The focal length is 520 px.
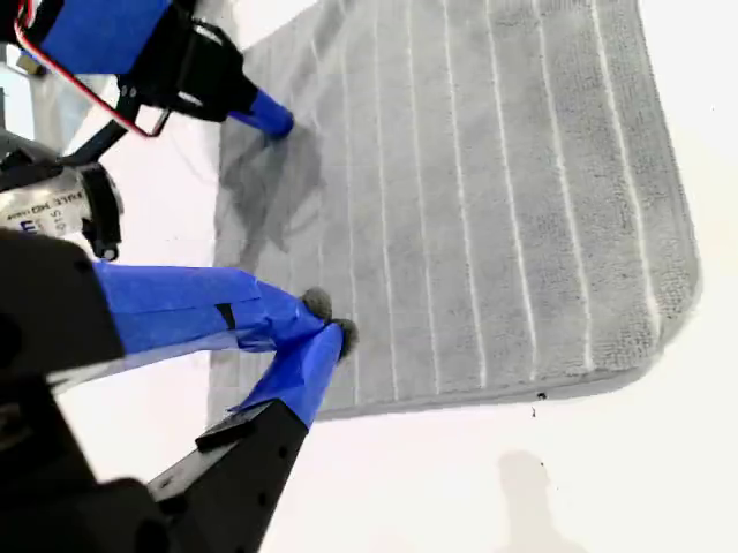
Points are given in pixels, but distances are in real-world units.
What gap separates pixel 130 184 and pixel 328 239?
27.1cm

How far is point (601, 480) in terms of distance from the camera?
20.0cm

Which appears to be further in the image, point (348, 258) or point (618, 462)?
point (348, 258)

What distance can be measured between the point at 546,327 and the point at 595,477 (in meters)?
0.060

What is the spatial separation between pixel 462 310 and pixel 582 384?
0.203 ft

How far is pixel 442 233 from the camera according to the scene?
261 millimetres

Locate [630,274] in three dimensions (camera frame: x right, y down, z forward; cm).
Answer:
(10.1, 0.0, 20.6)

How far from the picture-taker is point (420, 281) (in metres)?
0.265

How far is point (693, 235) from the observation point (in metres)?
0.196

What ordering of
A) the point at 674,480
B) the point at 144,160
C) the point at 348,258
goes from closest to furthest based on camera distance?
1. the point at 674,480
2. the point at 348,258
3. the point at 144,160

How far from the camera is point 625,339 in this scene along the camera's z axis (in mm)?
203

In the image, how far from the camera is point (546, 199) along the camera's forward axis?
9.15 inches

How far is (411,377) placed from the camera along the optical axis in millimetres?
258

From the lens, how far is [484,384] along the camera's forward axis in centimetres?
23.3

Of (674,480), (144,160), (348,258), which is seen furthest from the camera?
(144,160)

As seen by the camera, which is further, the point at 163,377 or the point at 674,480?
the point at 163,377

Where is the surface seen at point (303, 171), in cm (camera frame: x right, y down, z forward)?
(-4.4, -6.7, 33.2)

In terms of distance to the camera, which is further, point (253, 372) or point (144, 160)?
point (144, 160)

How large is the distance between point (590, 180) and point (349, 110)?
15.3 centimetres

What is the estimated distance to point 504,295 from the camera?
23.6cm

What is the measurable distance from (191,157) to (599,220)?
334 millimetres

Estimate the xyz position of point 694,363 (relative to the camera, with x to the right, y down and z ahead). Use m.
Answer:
(0.116, 0.032, 0.189)

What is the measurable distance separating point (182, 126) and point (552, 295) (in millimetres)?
357
